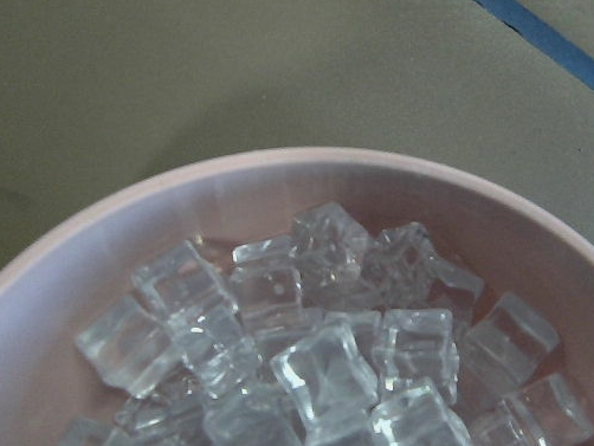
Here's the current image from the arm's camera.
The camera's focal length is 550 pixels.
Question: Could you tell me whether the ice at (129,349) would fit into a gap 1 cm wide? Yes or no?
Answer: no

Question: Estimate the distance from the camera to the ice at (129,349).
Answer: About 16.8 cm.

